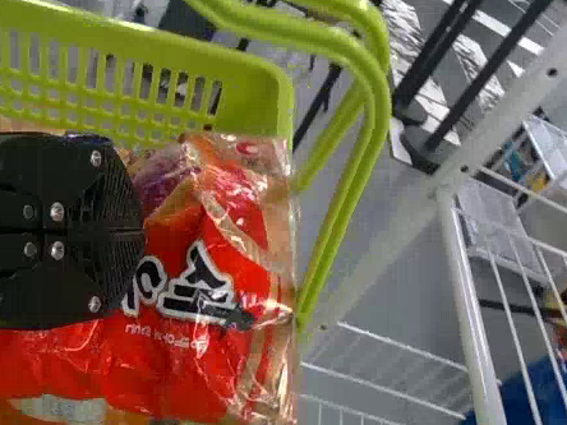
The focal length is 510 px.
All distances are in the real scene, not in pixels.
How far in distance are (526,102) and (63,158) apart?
25.1 cm

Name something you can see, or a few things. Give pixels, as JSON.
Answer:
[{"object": "orange bag", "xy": [58, 414]}, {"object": "shiny red snack bag", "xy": [212, 365]}]

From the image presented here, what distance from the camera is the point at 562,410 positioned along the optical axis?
31.8 centimetres

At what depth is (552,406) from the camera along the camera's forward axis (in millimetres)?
324

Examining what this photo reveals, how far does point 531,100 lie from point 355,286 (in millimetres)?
191

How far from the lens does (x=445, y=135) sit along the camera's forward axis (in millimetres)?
2613

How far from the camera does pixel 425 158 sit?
2485 millimetres

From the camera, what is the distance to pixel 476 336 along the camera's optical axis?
0.23 m

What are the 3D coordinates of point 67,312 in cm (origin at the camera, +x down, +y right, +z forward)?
(2.7, -5.9, 13.9)

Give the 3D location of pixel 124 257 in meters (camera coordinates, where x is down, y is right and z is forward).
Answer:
(0.014, -0.051, 0.165)

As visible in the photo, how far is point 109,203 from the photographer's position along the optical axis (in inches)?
6.20

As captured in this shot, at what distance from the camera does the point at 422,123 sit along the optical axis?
8.983ft

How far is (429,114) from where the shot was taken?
286.2 centimetres
